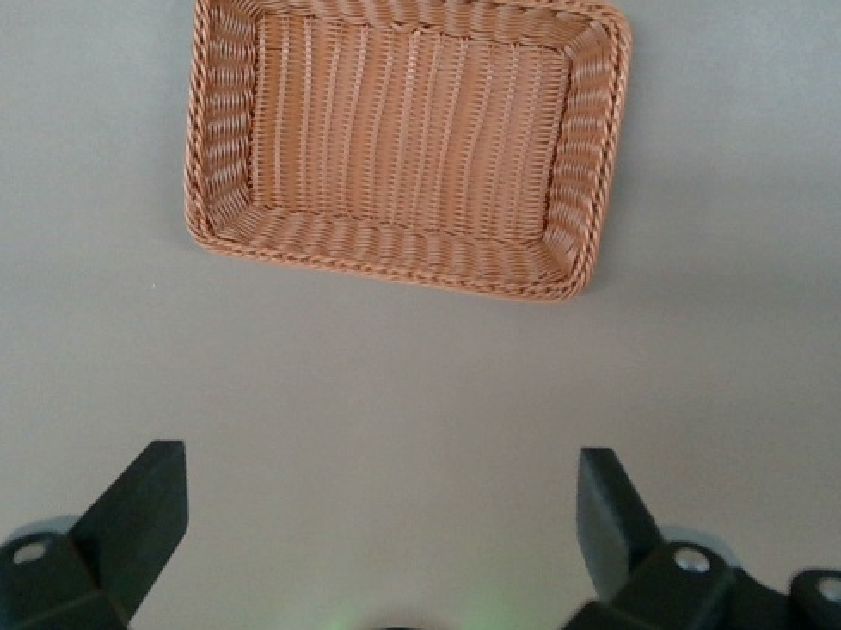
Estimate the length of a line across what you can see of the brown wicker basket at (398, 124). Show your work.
Actual span ≈ 34.2 cm
Edge pixels: (191, 95), (612, 156)
Apparent span = √((612 − 191)² + (156 − 95)²) = 425 px
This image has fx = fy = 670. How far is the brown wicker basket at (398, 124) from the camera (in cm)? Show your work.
Depth = focal length × actual span ÷ apparent span = 670 × 34.2 ÷ 425 = 53.9 cm
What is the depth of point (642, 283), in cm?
61.2
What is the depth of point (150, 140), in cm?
60.5
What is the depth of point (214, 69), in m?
0.549
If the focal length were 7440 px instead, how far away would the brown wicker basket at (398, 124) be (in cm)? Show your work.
Depth = focal length × actual span ÷ apparent span = 7440 × 34.2 ÷ 425 = 598.7 cm
